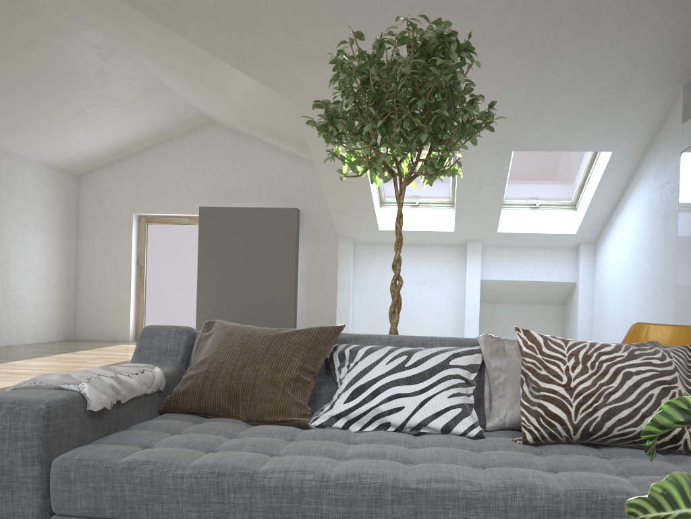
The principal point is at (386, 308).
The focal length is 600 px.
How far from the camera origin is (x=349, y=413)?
184 centimetres

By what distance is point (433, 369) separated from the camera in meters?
1.92

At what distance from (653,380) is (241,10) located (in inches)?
183

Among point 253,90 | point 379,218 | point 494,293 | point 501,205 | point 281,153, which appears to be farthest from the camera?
point 281,153

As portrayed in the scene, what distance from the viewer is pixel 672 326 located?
4.06m

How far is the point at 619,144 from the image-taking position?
20.6 ft

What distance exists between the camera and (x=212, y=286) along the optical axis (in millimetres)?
9601

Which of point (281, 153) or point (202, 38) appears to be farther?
point (281, 153)

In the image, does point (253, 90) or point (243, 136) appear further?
point (243, 136)

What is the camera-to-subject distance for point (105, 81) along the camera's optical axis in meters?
7.63

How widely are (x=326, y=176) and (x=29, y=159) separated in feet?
16.3

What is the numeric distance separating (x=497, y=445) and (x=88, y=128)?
887 centimetres

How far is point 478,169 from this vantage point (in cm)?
688

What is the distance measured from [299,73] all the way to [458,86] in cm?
358

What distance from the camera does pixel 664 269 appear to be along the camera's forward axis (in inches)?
227

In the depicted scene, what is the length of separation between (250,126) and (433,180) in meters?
6.94

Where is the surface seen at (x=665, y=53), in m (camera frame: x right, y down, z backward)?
(2.37, -2.17, -5.10)

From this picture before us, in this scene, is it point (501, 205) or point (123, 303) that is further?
point (123, 303)

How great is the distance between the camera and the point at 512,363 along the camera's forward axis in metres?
1.97

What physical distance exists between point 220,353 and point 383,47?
57.6 inches

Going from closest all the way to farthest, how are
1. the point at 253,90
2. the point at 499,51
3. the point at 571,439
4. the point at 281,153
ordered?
the point at 571,439 → the point at 499,51 → the point at 253,90 → the point at 281,153

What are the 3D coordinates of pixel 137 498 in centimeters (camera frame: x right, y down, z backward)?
(-59, 45, -143)

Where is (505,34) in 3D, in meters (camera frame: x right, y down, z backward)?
(0.99, -2.30, -5.02)
